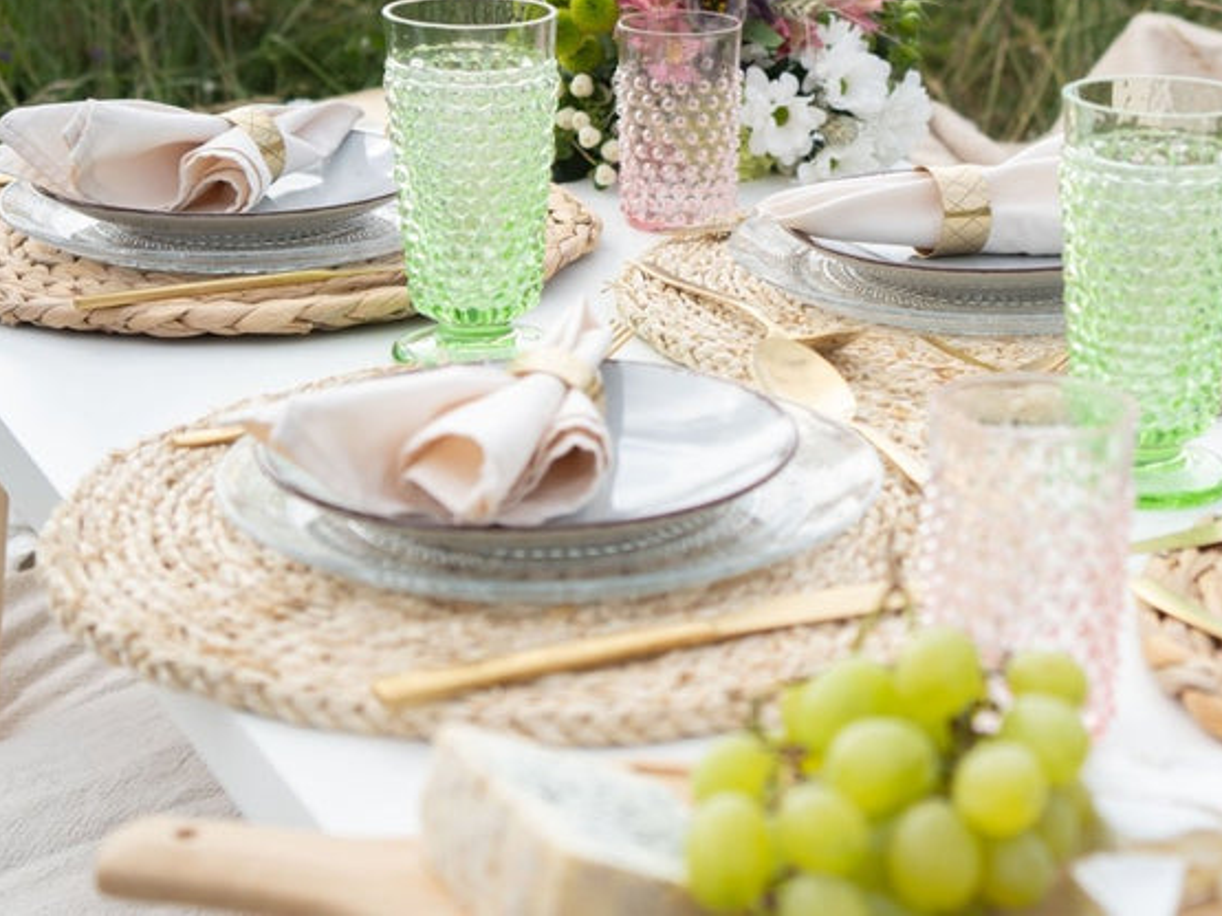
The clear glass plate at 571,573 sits 1.31 meters from the camera.
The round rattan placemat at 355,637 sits 1.26 meters from the camera.
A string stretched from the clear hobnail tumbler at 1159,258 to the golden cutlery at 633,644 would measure 0.32 meters.
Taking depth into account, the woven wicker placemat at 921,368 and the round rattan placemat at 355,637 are 0.43 meters apart.
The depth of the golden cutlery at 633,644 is 1.25 meters.
